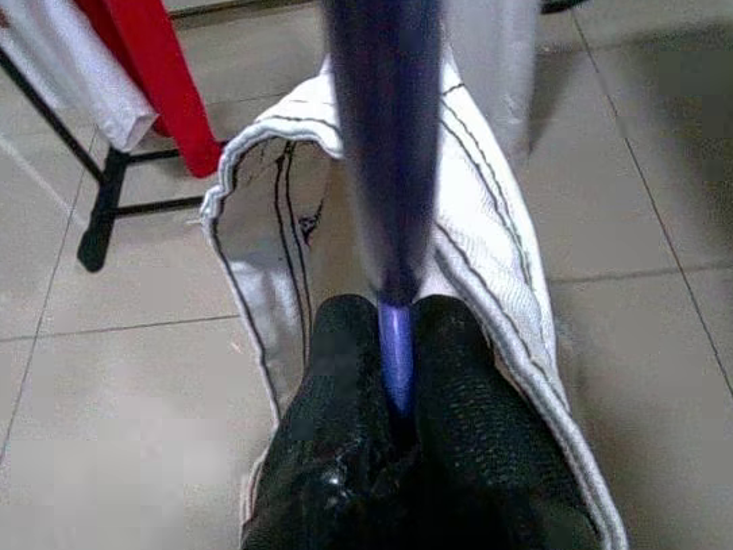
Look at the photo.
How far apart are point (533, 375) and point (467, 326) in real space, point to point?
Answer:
1 cm.
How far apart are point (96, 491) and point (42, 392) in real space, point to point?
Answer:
21 cm.
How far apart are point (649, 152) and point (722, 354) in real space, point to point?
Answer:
36 cm.
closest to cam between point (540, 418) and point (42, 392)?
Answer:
Point (540, 418).
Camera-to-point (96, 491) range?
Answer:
78 cm.
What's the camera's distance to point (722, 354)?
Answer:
76 cm.
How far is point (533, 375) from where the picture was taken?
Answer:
7 cm.
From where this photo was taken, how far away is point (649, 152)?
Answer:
93 cm.
